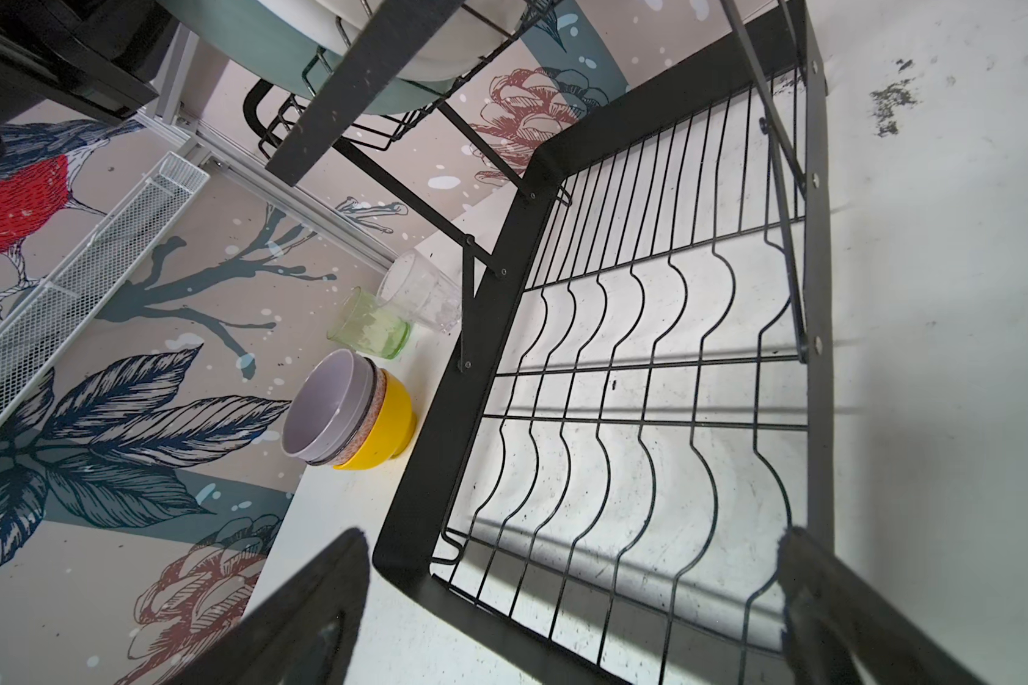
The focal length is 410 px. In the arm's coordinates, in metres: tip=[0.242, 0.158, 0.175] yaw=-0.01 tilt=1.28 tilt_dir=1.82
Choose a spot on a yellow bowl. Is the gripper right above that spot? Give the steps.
Yellow bowl: pixel (394, 427)
Going straight down, the gripper lands at: (795, 618)
Offset right in the picture ≈ -0.357 m
Offset up in the picture ≈ 0.189 m
Picture right, in the arm's axes = (cos(yaw), sin(yaw)) = (cos(-0.01), sin(-0.01)) = (1.000, -0.010)
Picture up, in the arm's axes = (-sin(yaw), cos(yaw)) = (0.010, 1.000)
Move = offset right × picture right + offset up × picture up = -0.357 × (1.000, -0.010) + 0.189 × (0.010, 1.000) = (-0.355, 0.193) m
Goal = tip + move = (0.242, 0.158) + (-0.355, 0.193) = (-0.113, 0.351) m
Distance to move = √((-0.355)² + 0.193²) = 0.404 m
Lined up (within 0.02 m)? 0.404 ≥ 0.02, so no
